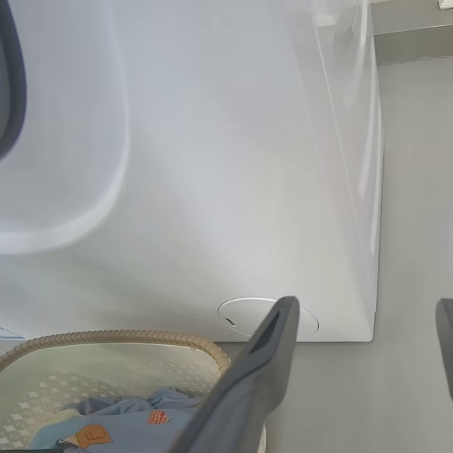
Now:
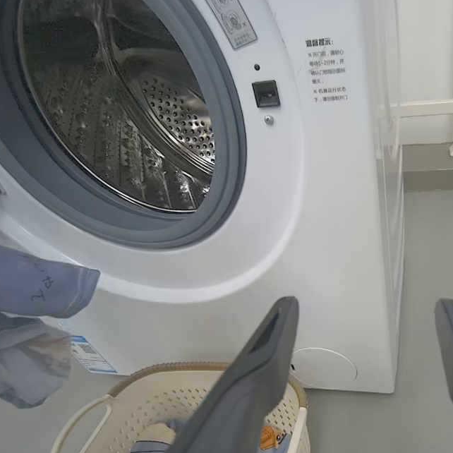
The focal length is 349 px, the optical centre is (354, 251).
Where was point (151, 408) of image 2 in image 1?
[48, 391]
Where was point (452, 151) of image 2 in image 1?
[442, 1]
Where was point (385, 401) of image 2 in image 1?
[360, 349]
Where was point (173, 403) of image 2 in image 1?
[79, 381]
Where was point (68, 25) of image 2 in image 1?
out of view
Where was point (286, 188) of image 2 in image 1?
[89, 15]
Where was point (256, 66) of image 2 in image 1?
out of view
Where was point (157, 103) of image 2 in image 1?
out of view
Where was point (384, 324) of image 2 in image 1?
[344, 264]
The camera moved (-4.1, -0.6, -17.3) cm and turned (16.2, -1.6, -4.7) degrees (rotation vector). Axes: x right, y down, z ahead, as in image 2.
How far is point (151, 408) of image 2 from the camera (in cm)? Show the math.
Same point in image 1: (48, 391)
Lens distortion: too large to triangulate
Depth by eye ≈ 49.3 cm
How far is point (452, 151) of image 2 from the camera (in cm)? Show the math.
Same point in image 1: (442, 1)
Lens distortion: too large to triangulate
Depth by eye ≈ 109.8 cm
